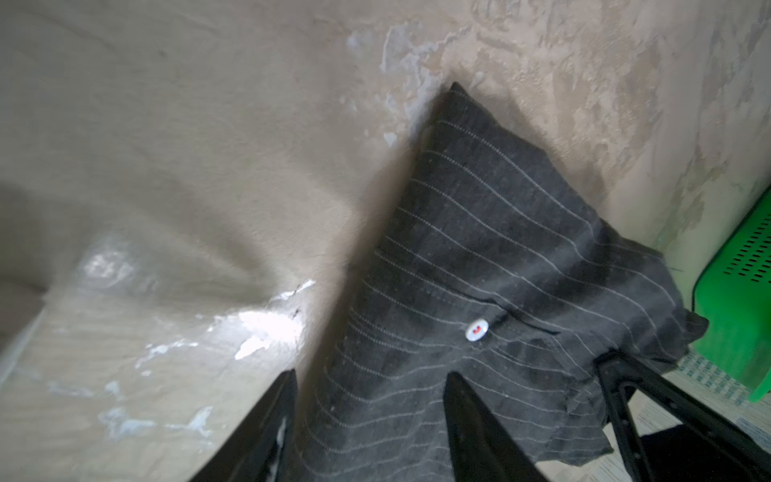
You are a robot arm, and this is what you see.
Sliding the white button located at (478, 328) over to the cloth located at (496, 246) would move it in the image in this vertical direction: up.
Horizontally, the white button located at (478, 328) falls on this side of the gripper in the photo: right
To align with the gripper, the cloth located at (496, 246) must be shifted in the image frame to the left.
